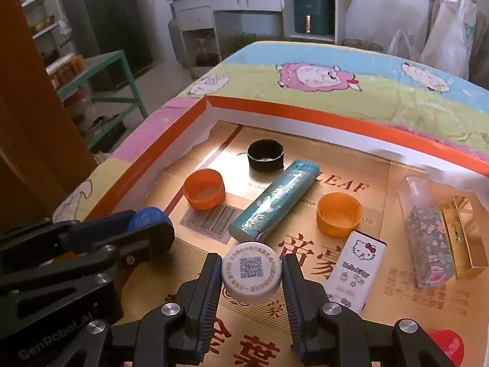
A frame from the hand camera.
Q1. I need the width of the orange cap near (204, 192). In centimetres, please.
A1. 3.0 centimetres

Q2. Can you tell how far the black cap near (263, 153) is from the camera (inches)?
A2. 8.3 inches

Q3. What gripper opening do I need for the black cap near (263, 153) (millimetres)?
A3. 30 millimetres

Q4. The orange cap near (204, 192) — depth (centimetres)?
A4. 18.6 centimetres

